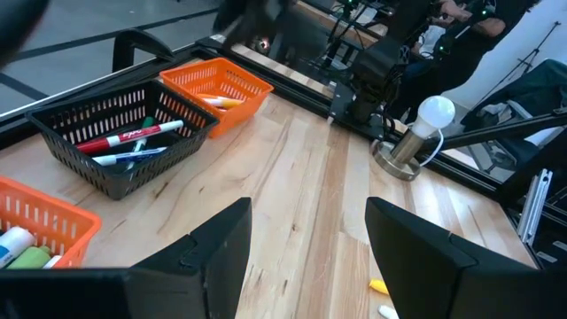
[request] left or right for the marker located at [99, 144]
[reply] left
[request] would 10 centimeters of forward travel leave the gripper short of the marker located at [99, 144]
[reply] Yes
